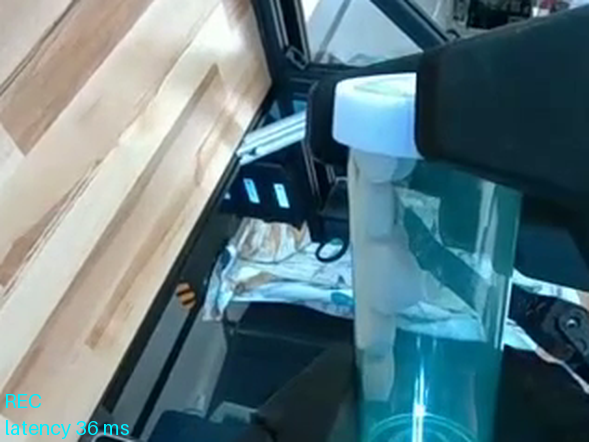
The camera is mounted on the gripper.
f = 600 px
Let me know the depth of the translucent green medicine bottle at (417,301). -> Estimated at 9.0 centimetres.
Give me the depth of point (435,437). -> That's 9.5 centimetres.
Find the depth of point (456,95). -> About 7.7 centimetres from the camera.
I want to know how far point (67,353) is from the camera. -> Approximately 42.6 centimetres.
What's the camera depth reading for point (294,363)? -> Its depth is about 267.8 centimetres.
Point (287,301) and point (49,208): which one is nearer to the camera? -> Pretty sure it's point (49,208).
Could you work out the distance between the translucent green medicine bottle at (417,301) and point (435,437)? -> Around 2.4 centimetres.
